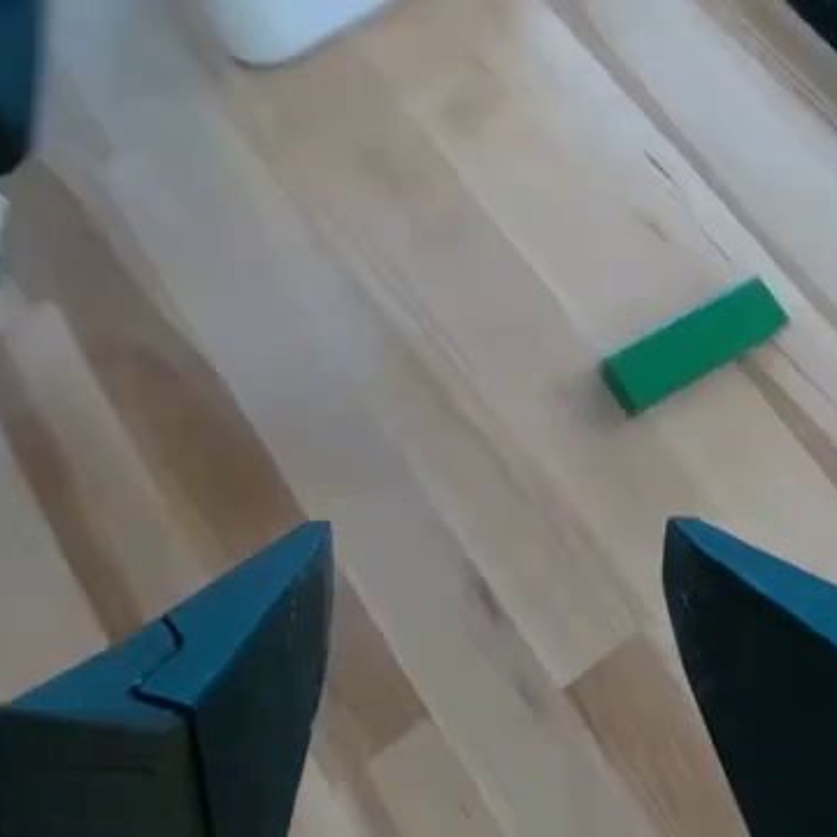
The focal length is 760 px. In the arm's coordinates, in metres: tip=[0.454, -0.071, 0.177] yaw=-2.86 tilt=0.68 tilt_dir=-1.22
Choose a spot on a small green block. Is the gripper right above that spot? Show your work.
Small green block: at (717, 333)
Where the gripper would land: (490, 621)
Gap right in the picture ≈ 0.092 m
Gap up in the picture ≈ 0.111 m
Picture right, in the arm's axes = (cos(yaw), sin(yaw)) = (cos(-2.86), sin(-2.86)) = (-0.961, -0.278)
Picture up, in the arm's axes = (-sin(yaw), cos(yaw)) = (0.278, -0.961)
Move = gap right * picture right + gap up * picture up = 0.092 * (-0.961, -0.278) + 0.111 * (0.278, -0.961) = (-0.058, -0.132) m
New position = tip + move = (0.454, -0.071) + (-0.058, -0.132) = (0.396, -0.203) m
Distance to move = sqrt((-0.058)^2 + (-0.132)^2) = 0.144 m
Lined up (within 0.02 m)? 0.144 >= 0.02, so no
